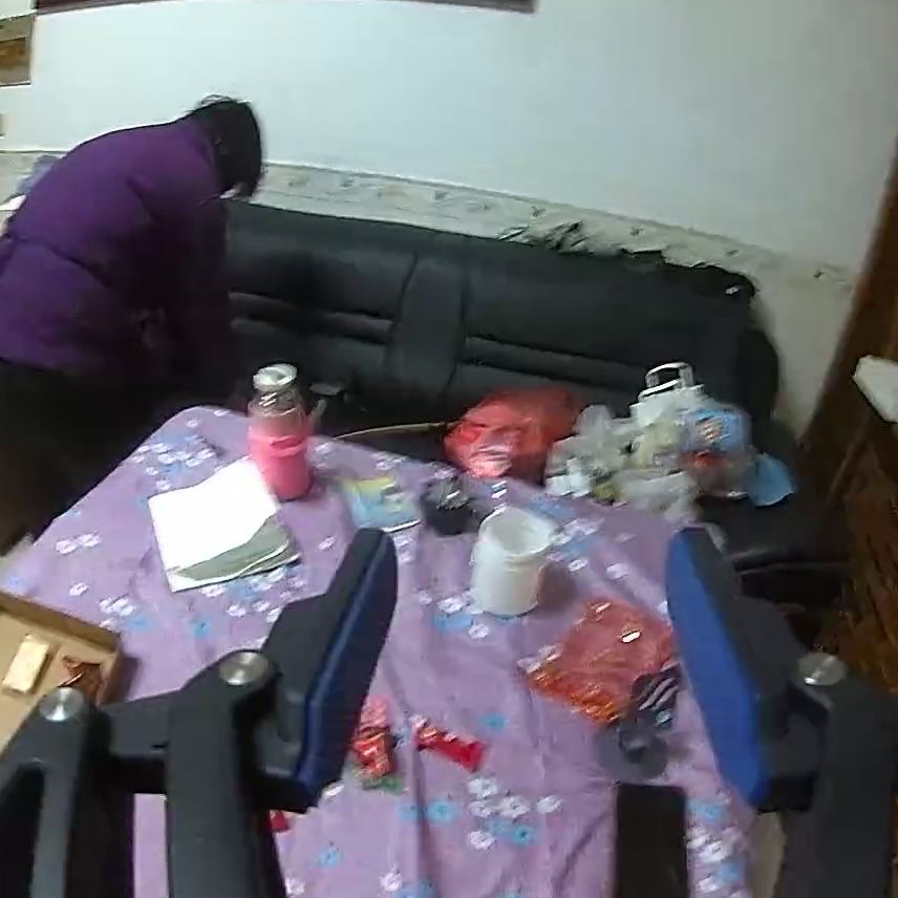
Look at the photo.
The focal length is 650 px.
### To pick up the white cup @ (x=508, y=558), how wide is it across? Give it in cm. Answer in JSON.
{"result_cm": 8.9}

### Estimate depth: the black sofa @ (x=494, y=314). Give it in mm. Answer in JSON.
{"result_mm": 1763}

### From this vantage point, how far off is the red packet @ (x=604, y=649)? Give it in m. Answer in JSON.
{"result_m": 0.702}

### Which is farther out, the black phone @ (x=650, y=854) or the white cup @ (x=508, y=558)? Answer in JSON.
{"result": "white cup"}

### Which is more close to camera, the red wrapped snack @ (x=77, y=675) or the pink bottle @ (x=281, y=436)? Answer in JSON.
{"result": "red wrapped snack"}

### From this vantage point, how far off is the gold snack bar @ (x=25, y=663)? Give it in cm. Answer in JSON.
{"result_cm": 48.2}

